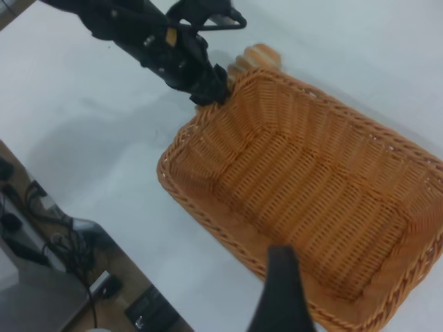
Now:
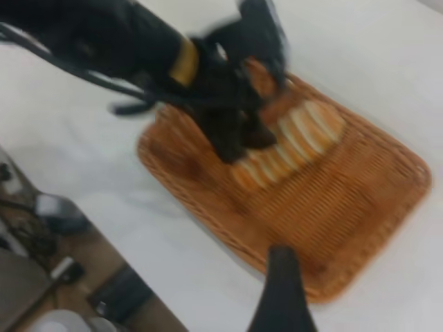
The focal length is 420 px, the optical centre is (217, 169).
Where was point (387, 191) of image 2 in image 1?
[425, 209]
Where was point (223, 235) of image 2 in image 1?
[248, 262]
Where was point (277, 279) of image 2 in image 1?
on the gripper
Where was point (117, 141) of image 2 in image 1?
[140, 163]
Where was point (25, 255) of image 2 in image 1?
[63, 270]
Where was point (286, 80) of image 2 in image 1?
[309, 94]
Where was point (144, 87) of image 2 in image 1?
moved
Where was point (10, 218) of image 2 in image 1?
[49, 234]
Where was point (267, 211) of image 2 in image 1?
[295, 232]
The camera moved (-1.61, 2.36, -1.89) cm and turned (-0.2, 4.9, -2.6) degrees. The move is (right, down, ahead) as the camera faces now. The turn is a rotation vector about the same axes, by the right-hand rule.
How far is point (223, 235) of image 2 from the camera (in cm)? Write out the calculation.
Same point in image 1: (248, 262)
Lens distortion: small
Corrected for the turn = (248, 262) rotated by (0.2, -4.9, 2.6) degrees = (208, 261)
Parallax in y = 261 - 235 = 26 px
Pixels from centre = 261 - 169 = 92 px
Depth = (focal length * move down - pixels from centre * move ahead) / parallax = (420 * 2.36 - 92 * (-1.89)) / 26 = (991.2 - (-173.88)) / 26 = 1165.08 / 26 = 44.8 cm
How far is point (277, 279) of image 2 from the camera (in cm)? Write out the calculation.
Same point in image 1: it moves with the camera, so can't triangulate
Depth by eye ≈ 10.3 cm
